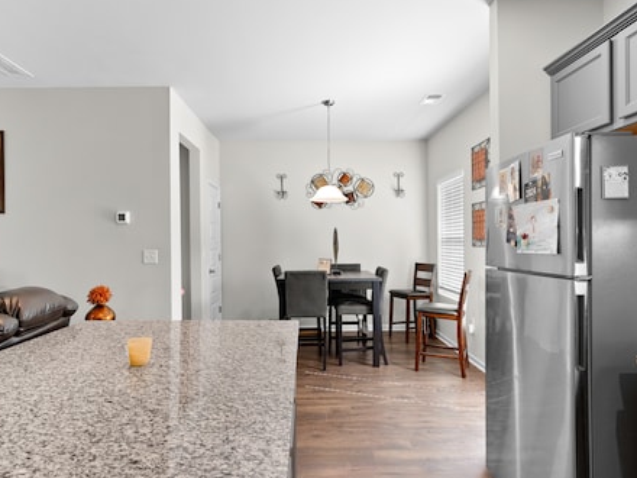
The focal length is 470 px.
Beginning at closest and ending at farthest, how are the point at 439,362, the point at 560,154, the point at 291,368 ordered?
1. the point at 291,368
2. the point at 560,154
3. the point at 439,362

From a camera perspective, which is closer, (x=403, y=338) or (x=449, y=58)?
(x=449, y=58)

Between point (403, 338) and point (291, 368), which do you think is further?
point (403, 338)

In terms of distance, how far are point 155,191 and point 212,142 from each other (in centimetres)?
197

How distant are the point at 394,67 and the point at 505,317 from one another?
2220 millimetres

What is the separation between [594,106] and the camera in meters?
2.09

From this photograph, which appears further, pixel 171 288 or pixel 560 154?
pixel 171 288

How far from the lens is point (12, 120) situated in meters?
3.84

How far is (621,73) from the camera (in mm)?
1938

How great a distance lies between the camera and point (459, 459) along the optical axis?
2613mm

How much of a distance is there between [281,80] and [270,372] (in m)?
3.11

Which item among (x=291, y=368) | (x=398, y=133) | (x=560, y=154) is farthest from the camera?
(x=398, y=133)

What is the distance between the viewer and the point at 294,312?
4546 mm

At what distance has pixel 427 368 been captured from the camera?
4.44 meters

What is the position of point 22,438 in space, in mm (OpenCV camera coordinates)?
(-493, 331, 762)

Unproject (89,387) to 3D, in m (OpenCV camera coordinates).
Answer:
(-0.53, 0.34, 1.06)

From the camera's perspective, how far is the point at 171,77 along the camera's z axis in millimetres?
3715

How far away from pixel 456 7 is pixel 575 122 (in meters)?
0.98

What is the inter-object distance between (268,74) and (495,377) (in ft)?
8.93

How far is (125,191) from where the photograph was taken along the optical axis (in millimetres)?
3889

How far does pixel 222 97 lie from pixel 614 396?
3711mm

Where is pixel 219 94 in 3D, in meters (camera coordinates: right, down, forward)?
(-0.89, -1.29, 4.17)

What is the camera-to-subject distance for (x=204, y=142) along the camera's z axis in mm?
5279
